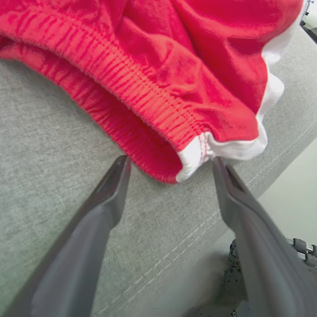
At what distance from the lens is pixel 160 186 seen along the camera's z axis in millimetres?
125

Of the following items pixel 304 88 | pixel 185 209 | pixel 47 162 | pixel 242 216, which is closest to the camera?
pixel 242 216

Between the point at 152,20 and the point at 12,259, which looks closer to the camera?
the point at 12,259

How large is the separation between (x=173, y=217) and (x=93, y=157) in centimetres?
5.6

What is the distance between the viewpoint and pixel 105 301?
9.6 cm

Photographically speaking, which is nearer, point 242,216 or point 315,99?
point 242,216

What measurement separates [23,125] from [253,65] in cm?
12.7

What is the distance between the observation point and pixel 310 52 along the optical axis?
1.209 feet

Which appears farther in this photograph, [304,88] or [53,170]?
[304,88]

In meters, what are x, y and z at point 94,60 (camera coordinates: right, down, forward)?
(-0.028, -0.044, 0.094)

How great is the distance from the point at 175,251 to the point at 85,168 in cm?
6.6

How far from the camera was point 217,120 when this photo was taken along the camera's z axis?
108 mm

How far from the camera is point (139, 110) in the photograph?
0.099 metres

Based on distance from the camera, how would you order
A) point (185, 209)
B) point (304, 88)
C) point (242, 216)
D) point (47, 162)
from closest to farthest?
point (242, 216), point (47, 162), point (185, 209), point (304, 88)

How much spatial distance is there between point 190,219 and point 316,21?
2.690 metres

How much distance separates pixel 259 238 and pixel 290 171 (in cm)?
80.8

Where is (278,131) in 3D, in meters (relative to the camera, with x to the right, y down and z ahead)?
(0.126, -0.028, 0.219)

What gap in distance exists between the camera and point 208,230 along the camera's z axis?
0.135m

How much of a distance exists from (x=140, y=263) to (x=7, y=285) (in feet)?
0.182

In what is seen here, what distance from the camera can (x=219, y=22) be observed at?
4.66 inches

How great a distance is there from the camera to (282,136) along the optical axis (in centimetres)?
22.4

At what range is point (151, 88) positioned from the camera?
0.101 metres

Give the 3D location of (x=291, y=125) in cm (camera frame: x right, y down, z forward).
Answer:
(15.4, -3.8, 24.0)
